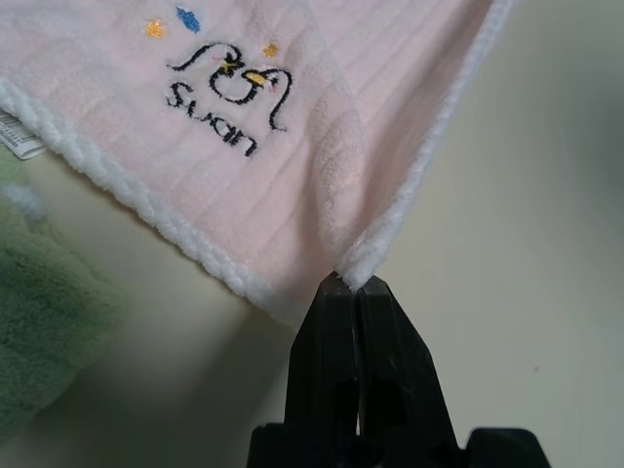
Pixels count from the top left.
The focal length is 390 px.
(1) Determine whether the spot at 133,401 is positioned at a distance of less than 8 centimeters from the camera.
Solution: no
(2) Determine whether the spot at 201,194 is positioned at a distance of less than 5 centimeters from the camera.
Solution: no
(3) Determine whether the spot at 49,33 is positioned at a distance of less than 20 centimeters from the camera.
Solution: yes
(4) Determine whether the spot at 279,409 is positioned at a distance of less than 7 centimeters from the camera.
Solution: no
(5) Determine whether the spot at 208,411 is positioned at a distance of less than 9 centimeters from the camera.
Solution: no
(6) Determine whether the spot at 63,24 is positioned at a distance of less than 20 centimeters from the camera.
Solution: yes
